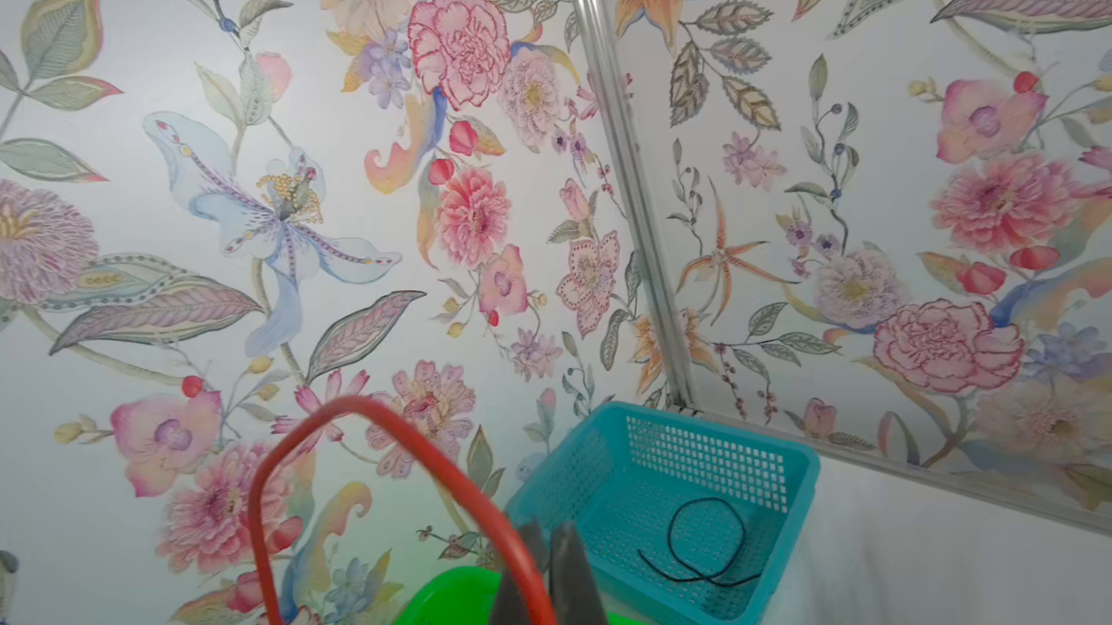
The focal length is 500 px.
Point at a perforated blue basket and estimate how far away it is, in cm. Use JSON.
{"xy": [635, 462], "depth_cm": 84.0}
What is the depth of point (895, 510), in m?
0.640
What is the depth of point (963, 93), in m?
0.543
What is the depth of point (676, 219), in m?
0.869
